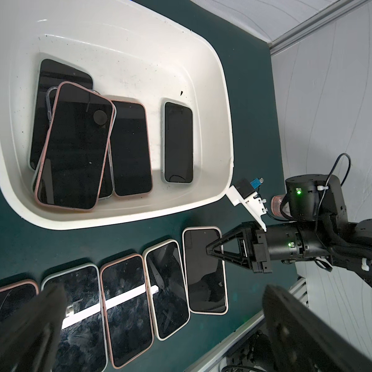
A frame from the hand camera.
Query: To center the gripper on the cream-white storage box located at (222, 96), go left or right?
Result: Right
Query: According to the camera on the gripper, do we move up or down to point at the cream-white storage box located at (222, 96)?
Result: Up
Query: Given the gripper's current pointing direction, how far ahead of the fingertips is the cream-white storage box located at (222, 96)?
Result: About 357mm
